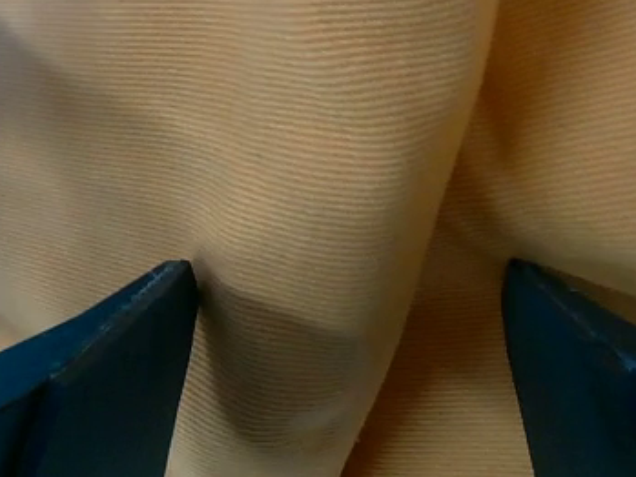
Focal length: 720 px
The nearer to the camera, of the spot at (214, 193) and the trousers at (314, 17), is the trousers at (314, 17).
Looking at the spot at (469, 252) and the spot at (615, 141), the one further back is the spot at (469, 252).
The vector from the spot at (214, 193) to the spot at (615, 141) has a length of 3 inches.
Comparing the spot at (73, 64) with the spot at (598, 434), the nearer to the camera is the spot at (598, 434).
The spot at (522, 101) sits 5 inches from the camera.
